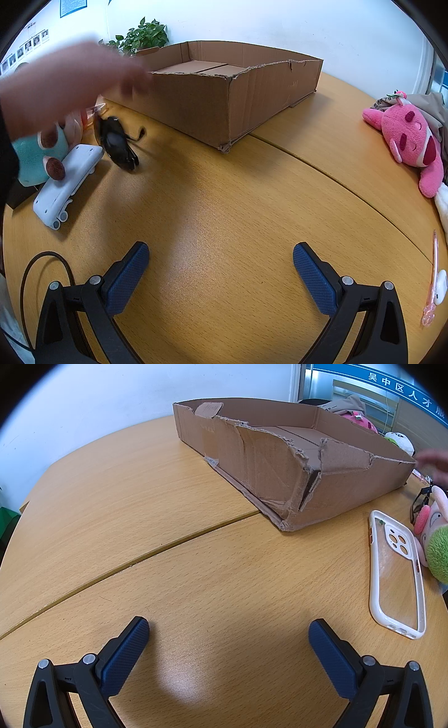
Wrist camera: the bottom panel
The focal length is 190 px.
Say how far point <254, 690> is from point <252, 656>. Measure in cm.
Around 2.4 cm.
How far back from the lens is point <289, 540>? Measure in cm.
Around 16.6 cm.
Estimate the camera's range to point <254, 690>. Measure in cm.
Around 8.8 cm.
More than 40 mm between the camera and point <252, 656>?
Yes.
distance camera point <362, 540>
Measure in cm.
Around 16.5 cm.
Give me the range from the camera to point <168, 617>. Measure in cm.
Around 12.1 cm.
